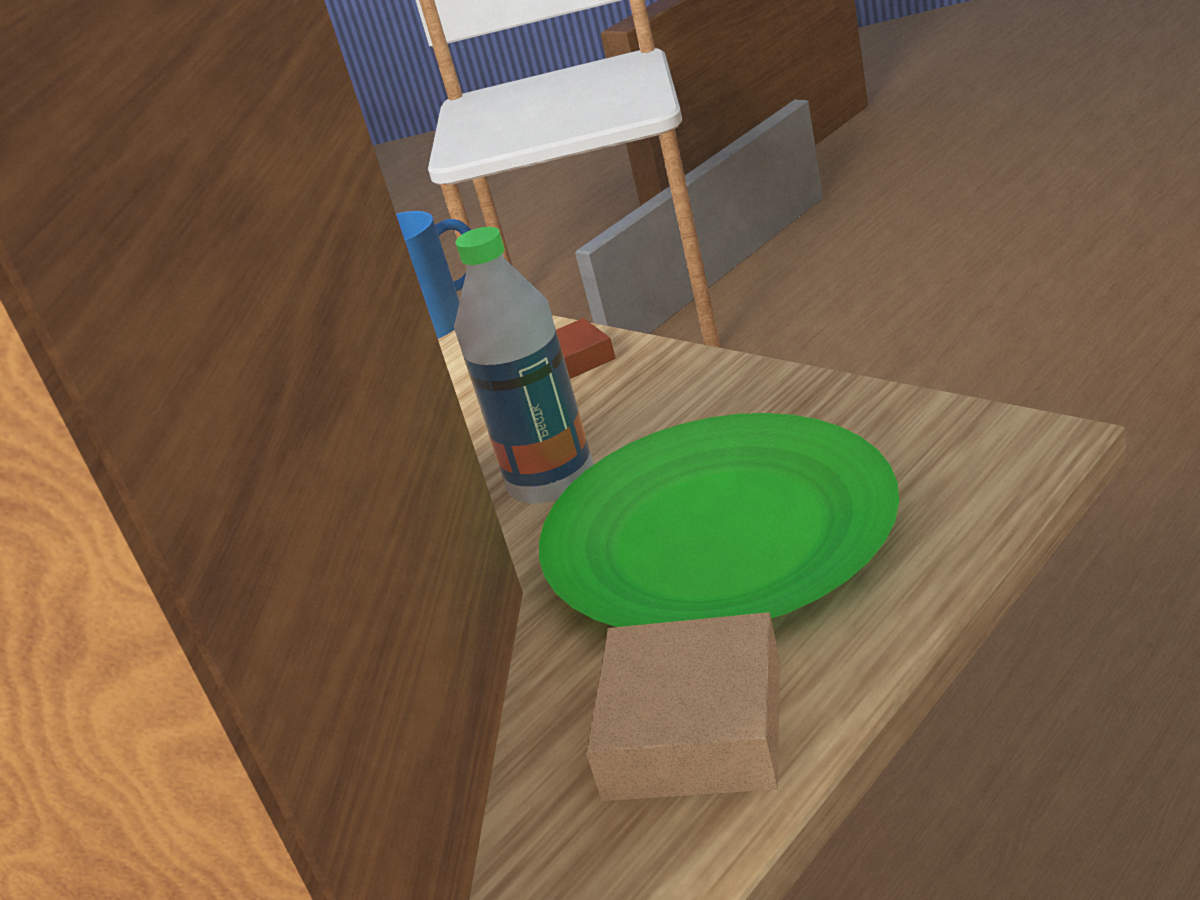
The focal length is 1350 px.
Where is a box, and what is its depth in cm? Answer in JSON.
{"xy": [687, 709], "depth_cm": 70.3}
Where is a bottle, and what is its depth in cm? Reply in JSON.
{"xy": [518, 373], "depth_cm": 91.1}
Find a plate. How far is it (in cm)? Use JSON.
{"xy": [719, 520], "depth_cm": 89.3}
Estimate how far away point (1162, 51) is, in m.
3.21
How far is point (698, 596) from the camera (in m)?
0.83
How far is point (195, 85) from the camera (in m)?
0.52
